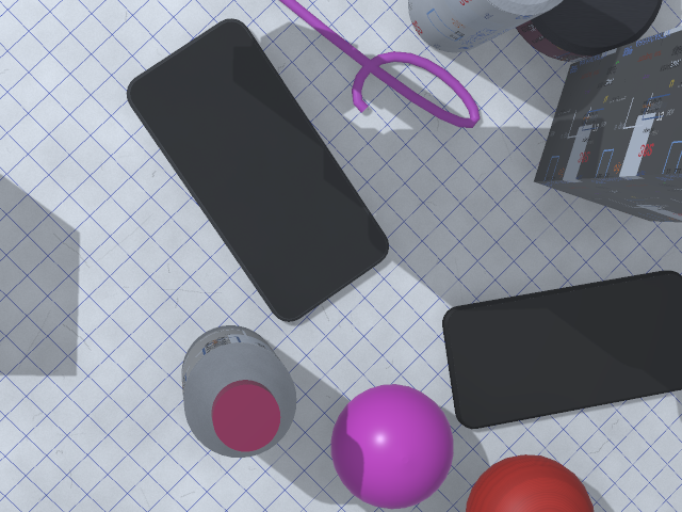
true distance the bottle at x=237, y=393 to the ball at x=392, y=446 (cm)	11
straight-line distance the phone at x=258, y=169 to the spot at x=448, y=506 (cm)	22
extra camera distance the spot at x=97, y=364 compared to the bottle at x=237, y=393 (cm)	12
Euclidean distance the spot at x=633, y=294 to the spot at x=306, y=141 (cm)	21
